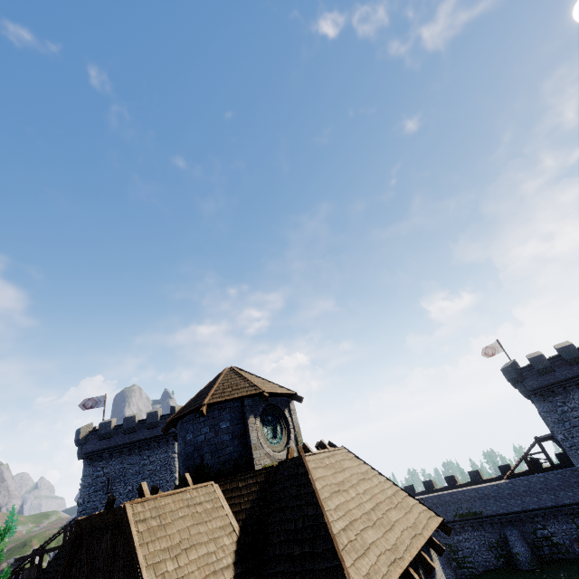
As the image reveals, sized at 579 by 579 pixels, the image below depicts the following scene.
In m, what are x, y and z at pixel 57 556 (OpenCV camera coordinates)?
(-13.36, 15.40, 16.67)

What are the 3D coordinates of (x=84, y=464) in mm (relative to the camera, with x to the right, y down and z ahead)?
(-22429, 19161, 31688)

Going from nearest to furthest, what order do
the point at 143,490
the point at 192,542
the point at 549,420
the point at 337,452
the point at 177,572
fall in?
the point at 177,572
the point at 192,542
the point at 143,490
the point at 337,452
the point at 549,420

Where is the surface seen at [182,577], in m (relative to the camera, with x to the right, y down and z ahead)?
(-2.65, 7.12, 7.15)

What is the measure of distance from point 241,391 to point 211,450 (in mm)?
2467

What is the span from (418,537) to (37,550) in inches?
1624

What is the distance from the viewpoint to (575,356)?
27812 mm

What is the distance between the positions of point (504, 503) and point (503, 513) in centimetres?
95

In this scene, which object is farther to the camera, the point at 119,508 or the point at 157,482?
the point at 157,482

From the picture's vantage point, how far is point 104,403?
1423 inches

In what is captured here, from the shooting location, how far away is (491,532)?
102 feet

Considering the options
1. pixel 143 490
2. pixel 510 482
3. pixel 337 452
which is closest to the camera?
pixel 143 490

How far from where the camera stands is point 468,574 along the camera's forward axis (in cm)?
3123

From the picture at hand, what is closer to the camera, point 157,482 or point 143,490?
point 143,490

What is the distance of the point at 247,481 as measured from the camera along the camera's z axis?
10.3 m

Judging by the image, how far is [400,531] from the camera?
9102 mm

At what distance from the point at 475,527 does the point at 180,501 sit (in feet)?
127

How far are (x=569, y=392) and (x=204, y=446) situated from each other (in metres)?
34.8

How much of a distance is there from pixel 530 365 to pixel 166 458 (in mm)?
40627

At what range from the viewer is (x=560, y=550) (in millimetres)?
27859

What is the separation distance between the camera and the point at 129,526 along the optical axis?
7.53 metres

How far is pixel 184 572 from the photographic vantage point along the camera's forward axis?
7254 mm

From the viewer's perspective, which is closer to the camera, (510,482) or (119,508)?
(119,508)
